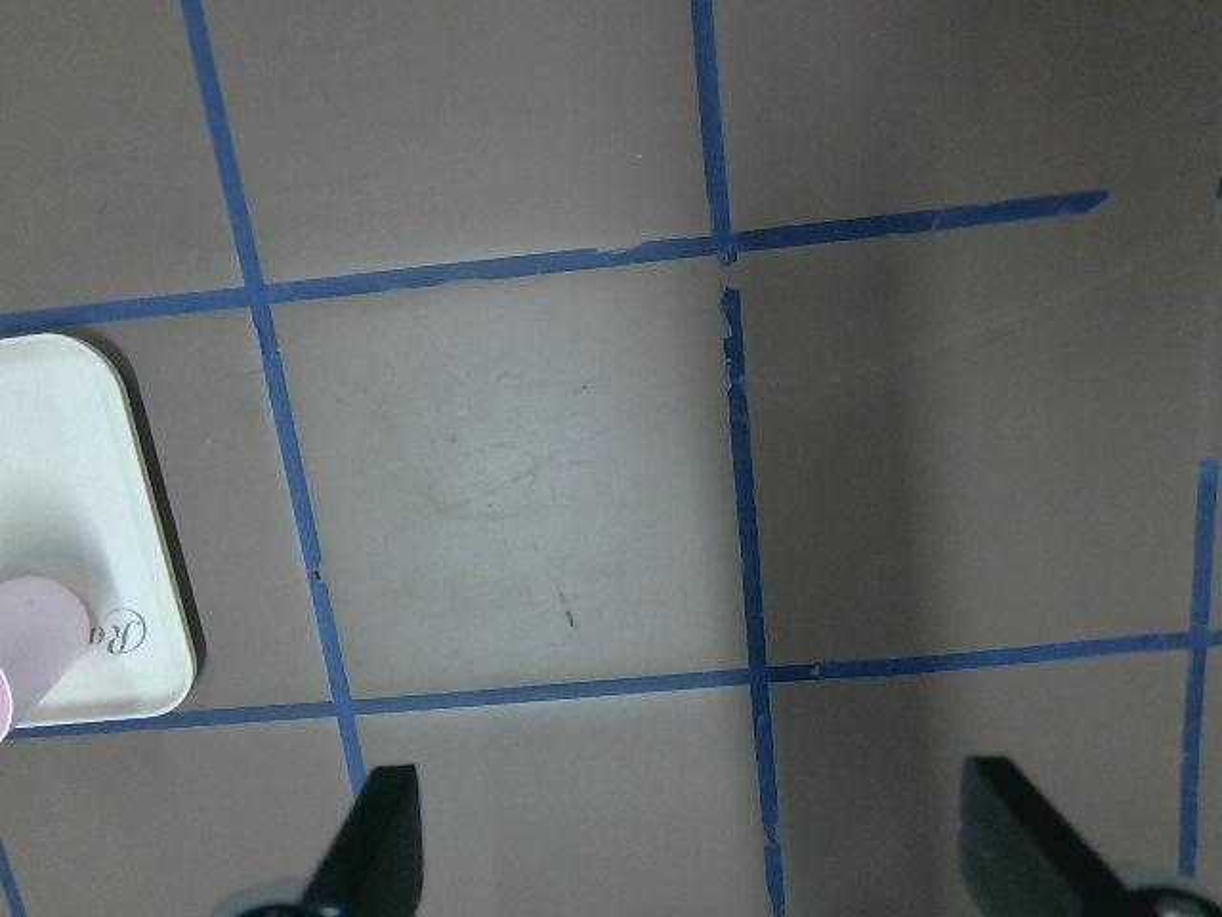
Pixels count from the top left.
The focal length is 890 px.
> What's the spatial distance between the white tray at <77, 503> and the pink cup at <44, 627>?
About 6.8 centimetres
